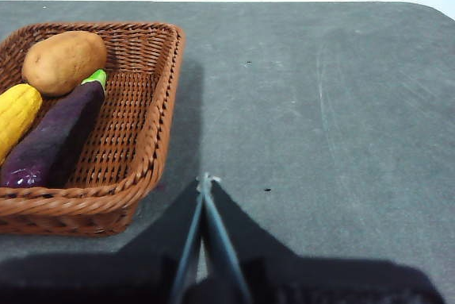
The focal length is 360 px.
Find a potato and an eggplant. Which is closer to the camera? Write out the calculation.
Potato: at (64, 59), depth ≈ 36.1 cm
Eggplant: at (41, 161), depth ≈ 24.6 cm
Comparison: 24.6 < 36.1
Answer: eggplant
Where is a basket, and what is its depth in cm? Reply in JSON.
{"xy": [123, 158], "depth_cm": 31.4}
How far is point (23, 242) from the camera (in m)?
0.252
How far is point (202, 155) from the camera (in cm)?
32.9
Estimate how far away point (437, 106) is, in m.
0.399
